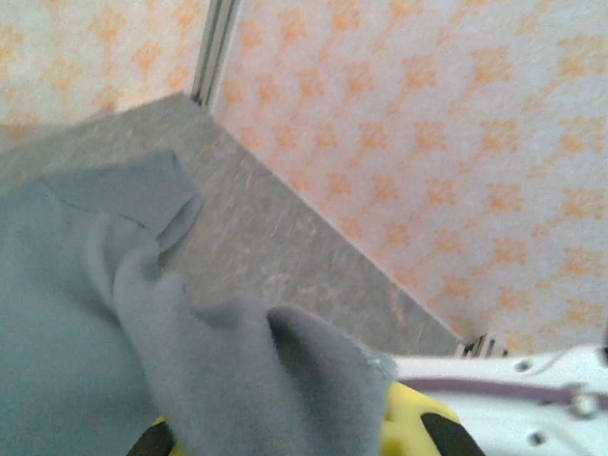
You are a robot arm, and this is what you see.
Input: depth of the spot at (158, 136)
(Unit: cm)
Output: around 65.1 cm
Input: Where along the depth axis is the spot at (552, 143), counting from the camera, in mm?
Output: around 493 mm
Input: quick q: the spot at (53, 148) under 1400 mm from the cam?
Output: yes
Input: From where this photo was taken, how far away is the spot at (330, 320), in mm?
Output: around 583 mm
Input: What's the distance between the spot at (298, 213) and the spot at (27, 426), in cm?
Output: around 48.1 cm
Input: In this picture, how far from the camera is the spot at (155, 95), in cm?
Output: around 69.5 cm
